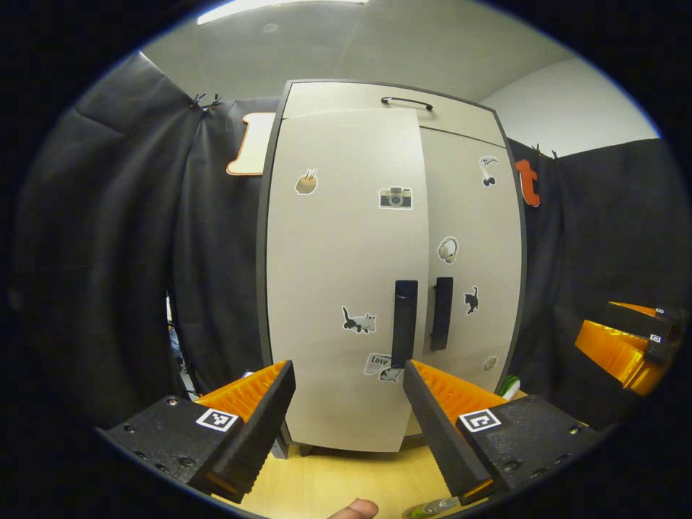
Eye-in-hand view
**Question:** Which one's nearer, the surface at x=318, y=326 or the surface at x=167, y=278?
**Answer:** surface at x=318, y=326

**Question:** Along the viewing direction, how far away is the surface at x=410, y=336 in cm?
**Answer:** 30.6

**Question:** Tell me the distance from the viewpoint to the surface at x=406, y=252. (Unit: cm)
**Answer:** 31.2

**Question:** I want to know how far the surface at x=207, y=337 is from the camera. (Unit: cm)
**Answer:** 65.3

**Question:** Let me know the depth of the surface at x=347, y=419. (Unit: cm)
**Answer:** 32.4

**Question:** i need the depth for the surface at x=370, y=276
(Unit: cm)
**Answer:** 32.0

